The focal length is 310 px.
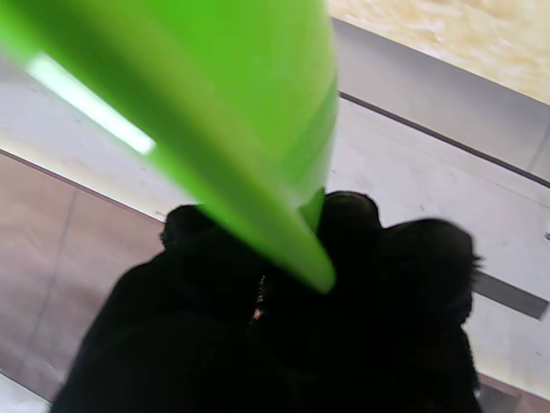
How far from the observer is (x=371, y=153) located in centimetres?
50.9

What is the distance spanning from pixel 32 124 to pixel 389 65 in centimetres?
63.2

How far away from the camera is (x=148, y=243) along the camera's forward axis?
0.602m

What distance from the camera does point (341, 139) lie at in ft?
1.679

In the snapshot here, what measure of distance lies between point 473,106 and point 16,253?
0.884 m

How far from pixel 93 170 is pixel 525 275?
783mm

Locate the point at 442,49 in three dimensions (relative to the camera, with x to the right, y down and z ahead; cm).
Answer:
(22.4, -20.9, 41.1)

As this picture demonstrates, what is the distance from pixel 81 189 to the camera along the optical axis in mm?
605

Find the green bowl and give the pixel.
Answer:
(197, 115)

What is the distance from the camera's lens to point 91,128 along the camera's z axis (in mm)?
576

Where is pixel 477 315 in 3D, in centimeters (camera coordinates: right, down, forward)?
(35.0, 18.8, 51.8)

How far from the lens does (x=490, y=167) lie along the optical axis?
488mm

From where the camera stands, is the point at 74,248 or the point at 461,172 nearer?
the point at 461,172

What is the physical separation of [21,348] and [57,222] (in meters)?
0.312

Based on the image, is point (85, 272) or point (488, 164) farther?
point (85, 272)

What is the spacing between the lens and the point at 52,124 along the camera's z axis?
580 mm

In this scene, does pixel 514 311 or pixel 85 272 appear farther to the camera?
pixel 85 272

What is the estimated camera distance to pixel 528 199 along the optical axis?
48.7cm
